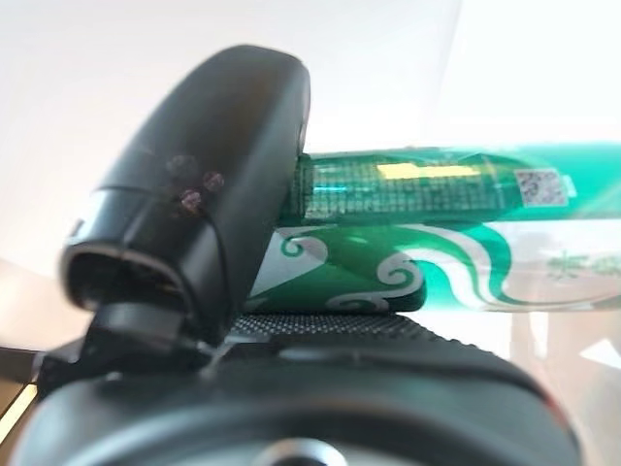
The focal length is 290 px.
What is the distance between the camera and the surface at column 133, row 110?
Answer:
about 30.7 centimeters
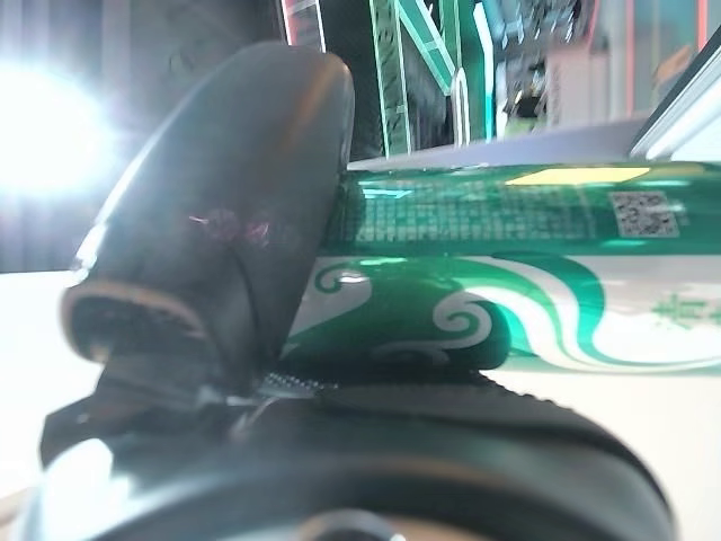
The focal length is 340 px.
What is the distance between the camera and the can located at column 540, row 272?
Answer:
about 6.3 centimeters
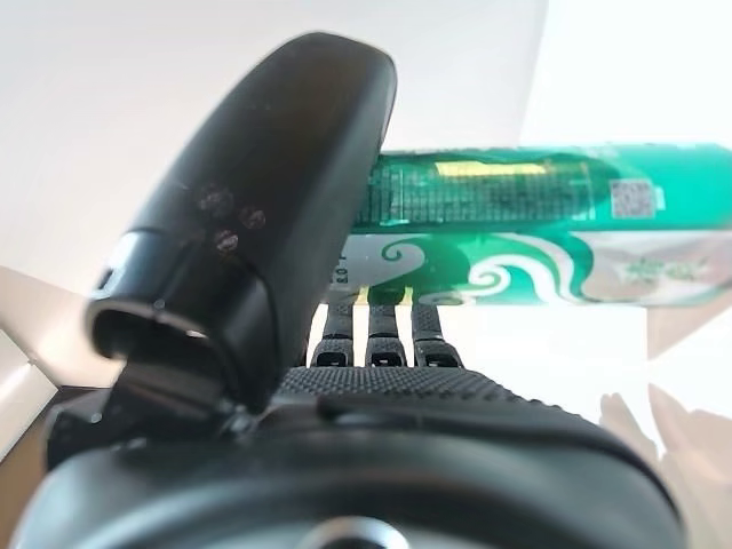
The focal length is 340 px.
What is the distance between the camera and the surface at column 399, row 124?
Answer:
about 31.3 centimeters
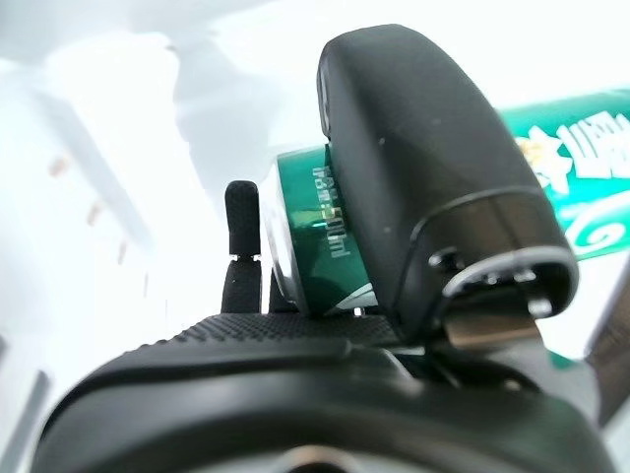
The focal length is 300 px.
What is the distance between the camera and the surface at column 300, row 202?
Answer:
about 8.2 centimeters
